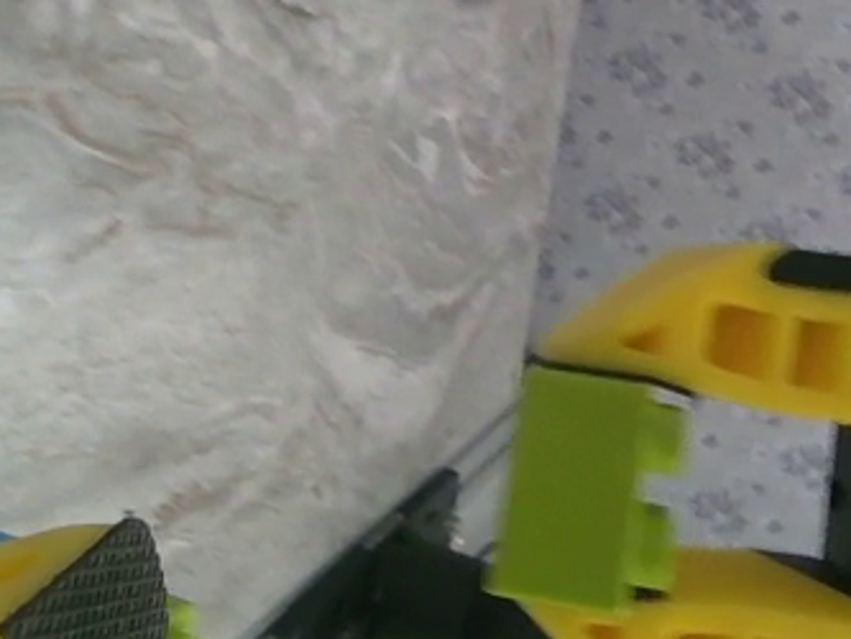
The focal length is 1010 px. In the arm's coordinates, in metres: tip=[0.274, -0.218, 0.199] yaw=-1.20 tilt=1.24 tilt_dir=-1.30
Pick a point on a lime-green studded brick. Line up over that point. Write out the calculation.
Lime-green studded brick: at (578, 543)
Spot straight below the gripper: left of the picture
Offset right in the picture ≈ 0.033 m
Offset up in the picture ≈ -0.034 m
Picture right, in the arm's axes = (cos(yaw), sin(yaw)) = (cos(-1.20), sin(-1.20)) = (0.362, -0.932)
Picture up, in the arm's axes = (-sin(yaw), cos(yaw)) = (0.932, 0.362)
Move = offset right * picture right + offset up * picture up = 0.033 * (0.362, -0.932) + (-0.034) * (0.932, 0.362) = (-0.020, -0.043) m
Target = tip + move = (0.274, -0.218) + (-0.020, -0.043) = (0.254, -0.261) m
Length of the move = sqrt((-0.020)^2 + (-0.043)^2) = 0.047 m
Lined up before the move (within 0.02 m)? 0.047 >= 0.02, so no
